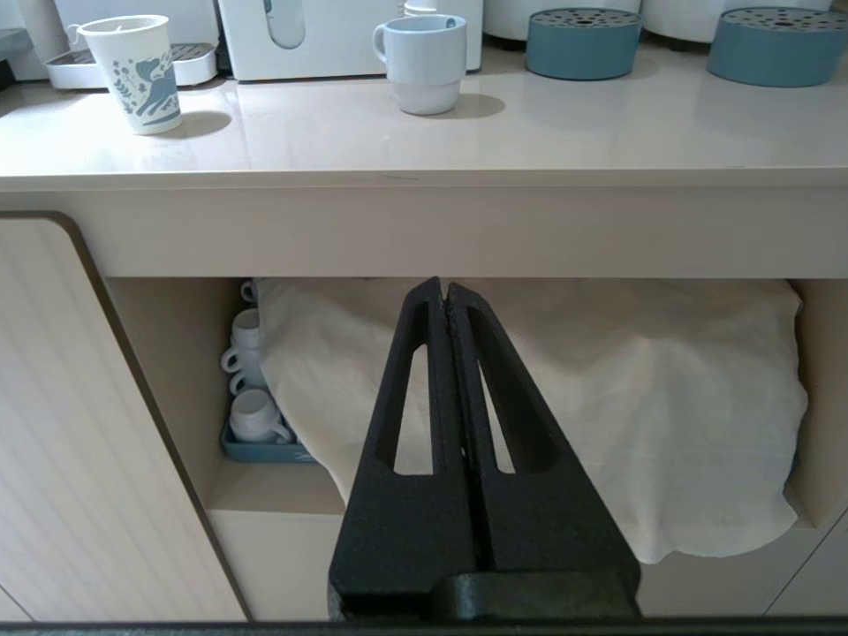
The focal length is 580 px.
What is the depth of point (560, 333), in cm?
72.8
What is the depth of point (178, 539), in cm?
79.9
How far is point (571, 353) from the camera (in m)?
0.711
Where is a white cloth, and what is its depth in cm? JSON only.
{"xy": [659, 356], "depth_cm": 69.3}
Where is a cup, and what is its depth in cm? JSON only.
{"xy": [419, 41], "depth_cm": 49.8}
